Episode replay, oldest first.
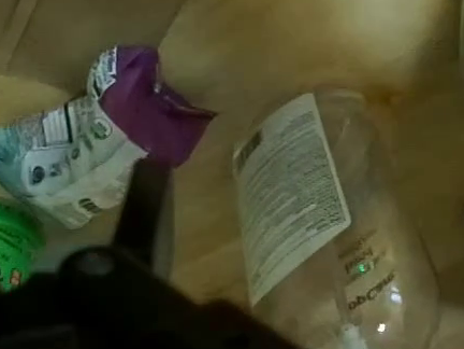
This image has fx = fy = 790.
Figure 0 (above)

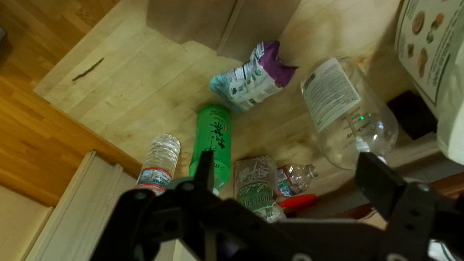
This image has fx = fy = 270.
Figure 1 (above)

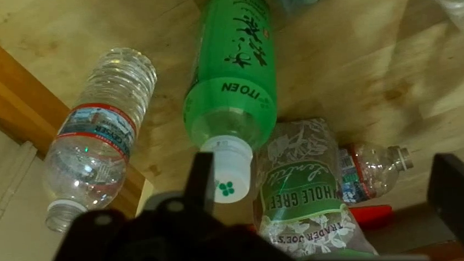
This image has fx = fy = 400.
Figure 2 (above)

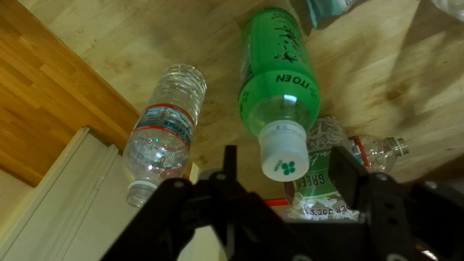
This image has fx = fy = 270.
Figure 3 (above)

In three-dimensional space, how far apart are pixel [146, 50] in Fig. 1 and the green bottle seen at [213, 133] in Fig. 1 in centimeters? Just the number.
17.7
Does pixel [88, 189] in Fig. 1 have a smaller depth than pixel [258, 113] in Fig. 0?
No
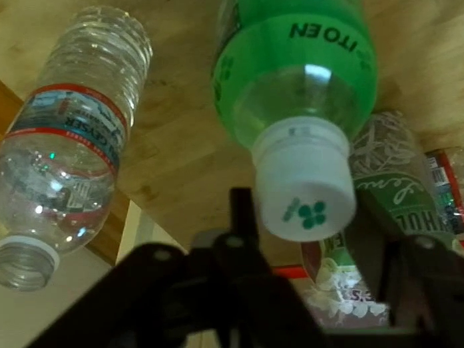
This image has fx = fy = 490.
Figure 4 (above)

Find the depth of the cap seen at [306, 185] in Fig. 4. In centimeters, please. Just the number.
14.1
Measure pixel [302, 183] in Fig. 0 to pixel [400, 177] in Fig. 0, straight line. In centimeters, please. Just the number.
14.9
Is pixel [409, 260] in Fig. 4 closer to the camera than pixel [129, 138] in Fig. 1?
Yes
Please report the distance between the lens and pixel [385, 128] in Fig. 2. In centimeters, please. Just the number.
47.6
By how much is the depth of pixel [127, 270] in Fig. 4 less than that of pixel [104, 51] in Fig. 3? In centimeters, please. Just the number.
23.8
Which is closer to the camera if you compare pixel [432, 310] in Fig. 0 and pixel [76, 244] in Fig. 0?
pixel [432, 310] in Fig. 0
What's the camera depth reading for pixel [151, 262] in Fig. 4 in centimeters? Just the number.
11.5
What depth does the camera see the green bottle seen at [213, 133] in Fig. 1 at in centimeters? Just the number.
43.2
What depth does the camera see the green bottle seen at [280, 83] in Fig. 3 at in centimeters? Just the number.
18.6
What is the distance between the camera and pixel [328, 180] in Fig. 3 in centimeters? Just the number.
30.0
